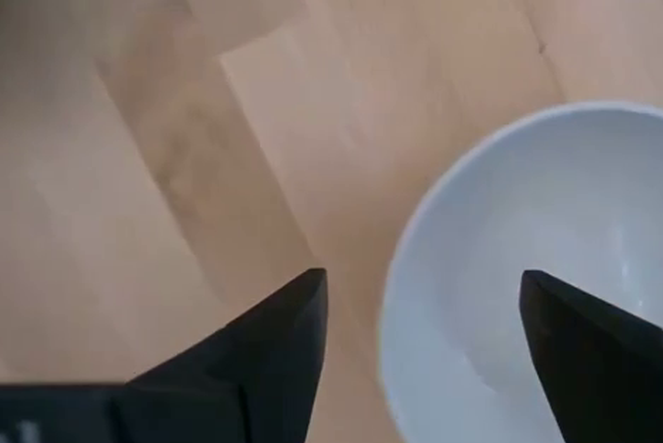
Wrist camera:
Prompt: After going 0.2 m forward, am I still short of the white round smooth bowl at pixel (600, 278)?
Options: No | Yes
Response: No

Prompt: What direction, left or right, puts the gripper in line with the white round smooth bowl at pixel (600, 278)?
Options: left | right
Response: right

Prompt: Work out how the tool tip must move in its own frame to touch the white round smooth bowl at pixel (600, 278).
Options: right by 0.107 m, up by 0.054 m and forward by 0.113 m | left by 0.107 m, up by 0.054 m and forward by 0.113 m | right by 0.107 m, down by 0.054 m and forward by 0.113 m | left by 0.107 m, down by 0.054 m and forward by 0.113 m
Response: right by 0.107 m, down by 0.054 m and forward by 0.113 m

